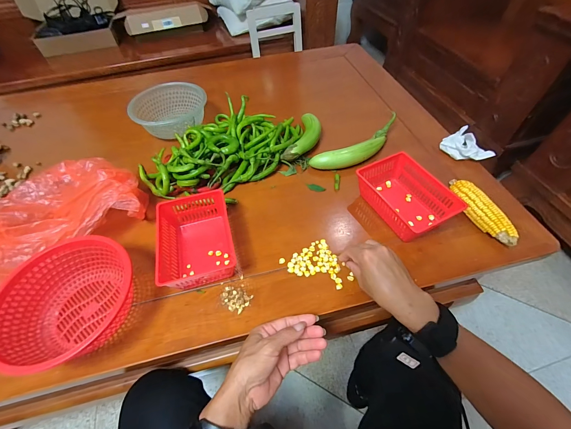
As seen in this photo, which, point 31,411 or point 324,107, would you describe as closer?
point 31,411

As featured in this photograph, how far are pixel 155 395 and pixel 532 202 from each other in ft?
4.454

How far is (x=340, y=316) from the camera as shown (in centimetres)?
60.2

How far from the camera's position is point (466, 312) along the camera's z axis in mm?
915

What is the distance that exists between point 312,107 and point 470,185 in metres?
0.435

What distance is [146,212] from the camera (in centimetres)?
51.6

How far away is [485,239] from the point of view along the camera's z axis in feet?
1.502

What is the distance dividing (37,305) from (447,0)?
2.106 metres

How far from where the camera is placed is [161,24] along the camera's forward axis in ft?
4.357

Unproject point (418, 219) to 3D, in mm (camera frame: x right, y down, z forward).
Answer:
(241, 9, 484)

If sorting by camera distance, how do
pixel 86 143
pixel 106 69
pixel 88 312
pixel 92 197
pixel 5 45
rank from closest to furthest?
pixel 88 312 → pixel 92 197 → pixel 86 143 → pixel 106 69 → pixel 5 45

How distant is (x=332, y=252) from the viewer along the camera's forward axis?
1.474 feet

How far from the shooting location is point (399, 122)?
2.131 feet

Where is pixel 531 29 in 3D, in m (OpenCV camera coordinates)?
(0.818, -0.614, 0.887)

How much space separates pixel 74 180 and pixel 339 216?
1.704ft

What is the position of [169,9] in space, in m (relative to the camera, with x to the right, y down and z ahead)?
(-0.571, -1.003, 1.307)

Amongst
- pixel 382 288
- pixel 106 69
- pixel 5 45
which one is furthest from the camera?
pixel 5 45

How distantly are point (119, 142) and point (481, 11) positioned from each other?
1843 mm

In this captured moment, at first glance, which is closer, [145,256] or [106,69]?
[145,256]

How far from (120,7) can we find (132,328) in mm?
1805

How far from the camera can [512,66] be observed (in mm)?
975

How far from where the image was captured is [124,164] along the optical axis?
612 millimetres

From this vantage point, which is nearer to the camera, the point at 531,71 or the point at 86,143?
the point at 86,143
